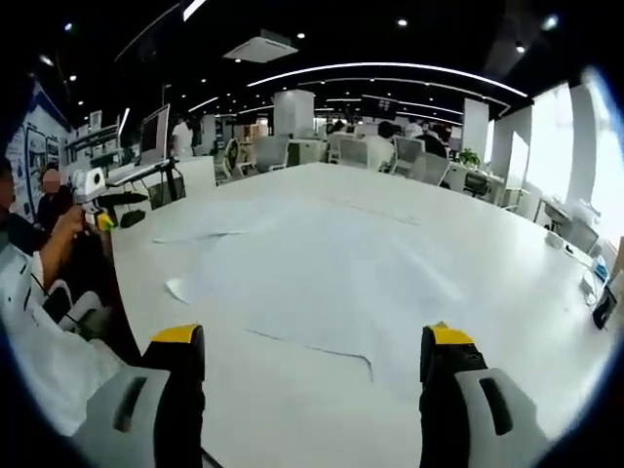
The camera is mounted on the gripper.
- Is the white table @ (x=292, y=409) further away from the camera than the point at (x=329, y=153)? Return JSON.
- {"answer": false}
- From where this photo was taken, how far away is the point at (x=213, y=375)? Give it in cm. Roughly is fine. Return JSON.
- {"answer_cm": 15}
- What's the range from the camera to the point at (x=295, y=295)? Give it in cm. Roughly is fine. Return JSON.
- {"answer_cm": 27}
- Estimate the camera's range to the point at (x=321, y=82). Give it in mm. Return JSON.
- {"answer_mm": 4741}
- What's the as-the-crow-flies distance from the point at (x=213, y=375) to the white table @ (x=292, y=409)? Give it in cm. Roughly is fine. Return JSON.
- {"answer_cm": 9}
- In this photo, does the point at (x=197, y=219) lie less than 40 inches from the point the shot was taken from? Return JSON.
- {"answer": true}
